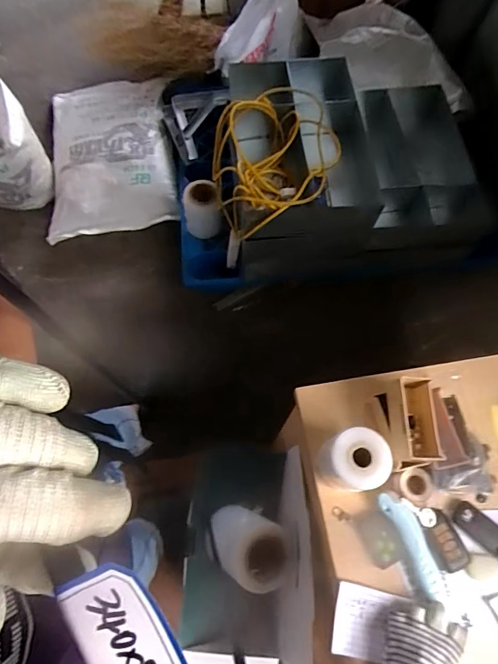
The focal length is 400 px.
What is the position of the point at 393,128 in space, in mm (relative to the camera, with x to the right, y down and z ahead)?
(478, -674, 1332)

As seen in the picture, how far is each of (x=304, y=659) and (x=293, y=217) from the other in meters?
0.930

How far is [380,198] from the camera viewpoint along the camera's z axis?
3.998 feet

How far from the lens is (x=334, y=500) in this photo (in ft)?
1.853

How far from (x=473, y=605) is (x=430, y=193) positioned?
1126 mm

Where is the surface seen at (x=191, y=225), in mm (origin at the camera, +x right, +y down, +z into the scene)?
(-195, -361, 1372)

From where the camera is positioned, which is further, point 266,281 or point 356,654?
point 266,281

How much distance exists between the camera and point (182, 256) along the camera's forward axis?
4.593 feet

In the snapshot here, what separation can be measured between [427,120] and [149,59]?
1028 millimetres

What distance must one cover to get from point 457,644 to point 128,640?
0.524 metres

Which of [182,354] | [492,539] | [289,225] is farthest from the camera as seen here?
[182,354]

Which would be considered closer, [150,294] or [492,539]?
[492,539]

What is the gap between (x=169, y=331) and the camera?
1.513m

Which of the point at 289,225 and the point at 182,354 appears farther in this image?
the point at 182,354

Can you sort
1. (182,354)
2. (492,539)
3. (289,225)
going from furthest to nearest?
(182,354)
(289,225)
(492,539)

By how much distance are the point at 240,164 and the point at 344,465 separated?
32.71 inches

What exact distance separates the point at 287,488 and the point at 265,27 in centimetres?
137.1

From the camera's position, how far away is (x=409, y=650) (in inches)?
18.54

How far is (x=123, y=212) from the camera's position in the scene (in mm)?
1467

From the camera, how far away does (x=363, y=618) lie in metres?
0.510

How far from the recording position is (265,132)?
3.949 ft

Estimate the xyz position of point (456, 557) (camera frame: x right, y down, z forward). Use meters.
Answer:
(0.272, 0.295, 0.527)

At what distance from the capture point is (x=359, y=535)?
1.793 feet
